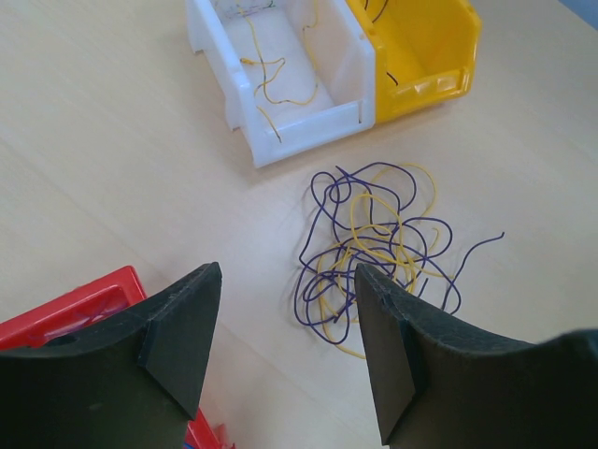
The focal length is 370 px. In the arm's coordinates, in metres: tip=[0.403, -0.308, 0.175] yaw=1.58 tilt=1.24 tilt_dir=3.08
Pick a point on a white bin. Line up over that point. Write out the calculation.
White bin: at (295, 30)
Where the gripper would land: (259, 314)
Error right in the picture ≈ 0.027 m
Error up in the picture ≈ 0.290 m
Picture right, in the arm's axes = (cos(yaw), sin(yaw)) = (cos(1.58), sin(1.58)) = (-0.009, 1.000)
Picture up, in the arm's axes = (-sin(yaw), cos(yaw)) = (-1.000, -0.009)
Move = error right · picture right + error up · picture up = 0.027 · (-0.009, 1.000) + 0.290 · (-1.000, -0.009) = (-0.290, 0.024) m
Goal = tip + move = (0.403, -0.308) + (-0.290, 0.024) = (0.113, -0.284) m
Length of the move = √((-0.290)² + 0.024²) = 0.291 m
Lined up already (within 0.02 m)? 0.291 ≥ 0.02, so no
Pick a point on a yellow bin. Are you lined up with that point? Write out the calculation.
Yellow bin: at (424, 39)
Where the gripper would land: (259, 314)
Error right in the picture ≈ 0.164 m
Error up in the picture ≈ 0.284 m
Picture right, in the arm's axes = (cos(yaw), sin(yaw)) = (cos(1.58), sin(1.58)) = (-0.009, 1.000)
Picture up, in the arm's axes = (-sin(yaw), cos(yaw)) = (-1.000, -0.009)
Move = error right · picture right + error up · picture up = 0.164 · (-0.009, 1.000) + 0.284 · (-1.000, -0.009) = (-0.285, 0.161) m
Goal = tip + move = (0.403, -0.308) + (-0.285, 0.161) = (0.118, -0.147) m
Length of the move = √((-0.285)² + 0.161²) = 0.327 m
Lined up (within 0.02 m)? 0.327 ≥ 0.02, so no
